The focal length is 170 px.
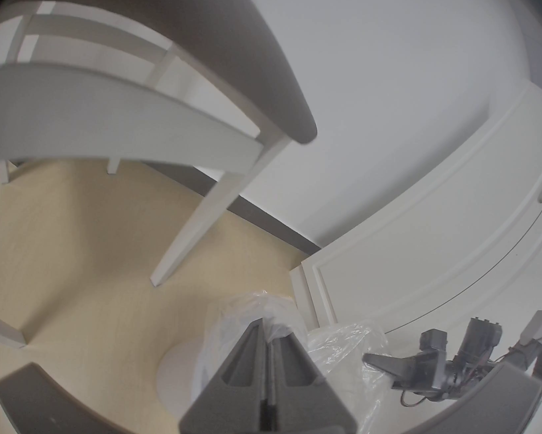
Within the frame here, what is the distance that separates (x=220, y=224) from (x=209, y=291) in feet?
0.924

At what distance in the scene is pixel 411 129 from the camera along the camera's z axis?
0.597 m

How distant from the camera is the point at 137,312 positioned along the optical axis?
10.39 inches

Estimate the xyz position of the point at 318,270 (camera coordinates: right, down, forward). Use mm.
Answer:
(201, 222, 681)

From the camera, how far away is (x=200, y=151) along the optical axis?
0.371 ft

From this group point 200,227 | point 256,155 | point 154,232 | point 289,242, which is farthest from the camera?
point 289,242

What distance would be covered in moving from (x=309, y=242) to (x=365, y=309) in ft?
1.900

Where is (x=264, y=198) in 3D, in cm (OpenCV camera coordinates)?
(-2.8, -8.1, 75.9)

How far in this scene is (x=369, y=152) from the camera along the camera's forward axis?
66.8cm

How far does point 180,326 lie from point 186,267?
0.162m

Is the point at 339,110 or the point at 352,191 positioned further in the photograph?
the point at 352,191

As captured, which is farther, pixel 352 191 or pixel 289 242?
pixel 289 242

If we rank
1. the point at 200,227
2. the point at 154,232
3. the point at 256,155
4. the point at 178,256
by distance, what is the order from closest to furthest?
the point at 256,155, the point at 200,227, the point at 178,256, the point at 154,232

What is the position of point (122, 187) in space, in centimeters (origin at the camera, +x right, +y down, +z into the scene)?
(-44.0, -9.8, 40.5)

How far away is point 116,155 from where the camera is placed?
0.066m

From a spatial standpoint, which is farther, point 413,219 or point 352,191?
point 352,191

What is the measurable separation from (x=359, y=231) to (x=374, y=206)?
405 millimetres

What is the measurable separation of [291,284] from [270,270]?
139 millimetres

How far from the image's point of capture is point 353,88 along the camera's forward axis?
1.583 ft

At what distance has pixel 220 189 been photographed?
0.212 m

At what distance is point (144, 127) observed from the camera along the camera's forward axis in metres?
0.064

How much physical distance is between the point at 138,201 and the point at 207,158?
1.494ft

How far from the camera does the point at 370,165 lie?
0.714m
